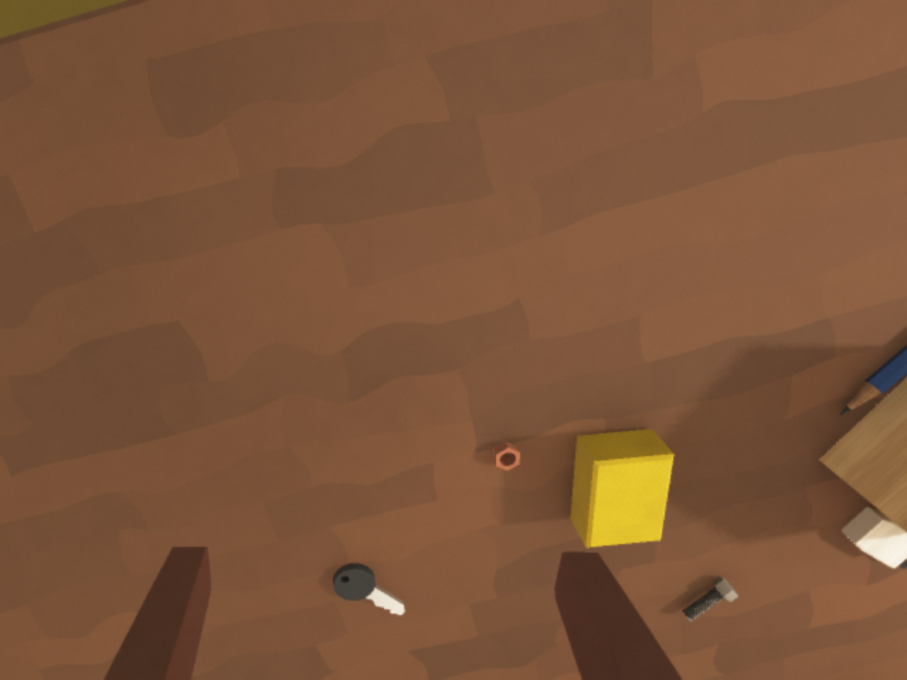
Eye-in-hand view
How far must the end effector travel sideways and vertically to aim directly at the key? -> Left by 0.2 centimetres, then down by 11.8 centimetres.
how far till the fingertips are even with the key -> 10.9 centimetres.
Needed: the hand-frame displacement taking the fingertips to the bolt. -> Right by 15.8 centimetres, then down by 13.2 centimetres, then forward by 11.3 centimetres.
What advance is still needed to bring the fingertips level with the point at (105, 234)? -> 11.0 centimetres.
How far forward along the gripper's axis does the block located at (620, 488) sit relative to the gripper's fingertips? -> 9.6 centimetres.
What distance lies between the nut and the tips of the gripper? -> 13.8 centimetres.
